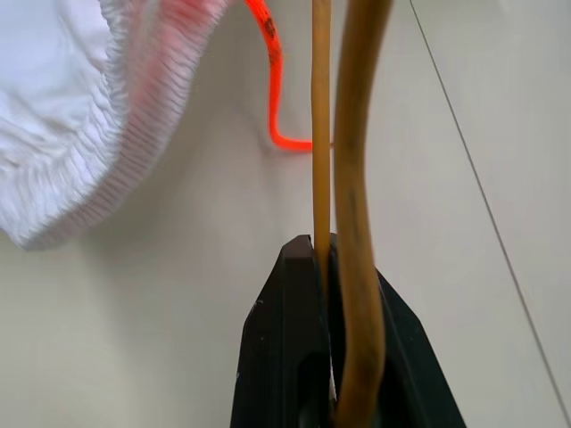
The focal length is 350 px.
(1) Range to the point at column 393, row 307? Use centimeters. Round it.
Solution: Approximately 7 centimeters.
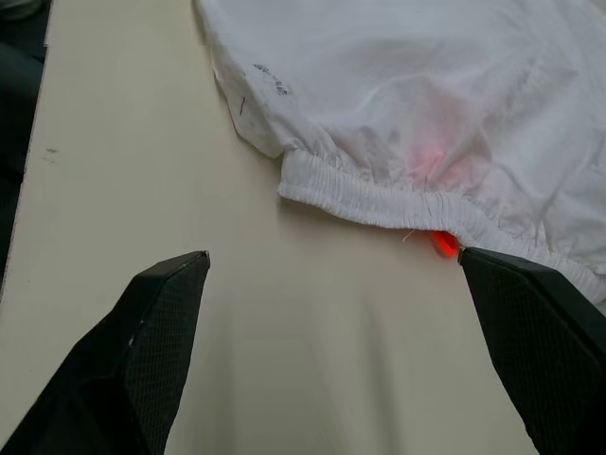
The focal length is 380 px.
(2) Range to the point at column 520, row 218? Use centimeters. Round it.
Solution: Approximately 22 centimeters.
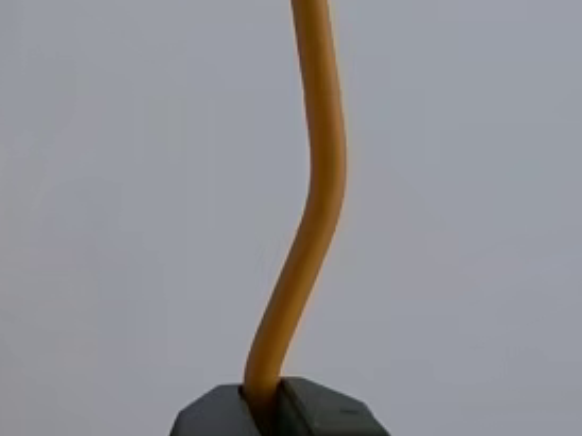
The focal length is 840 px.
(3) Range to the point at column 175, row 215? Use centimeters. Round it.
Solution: Approximately 66 centimeters.
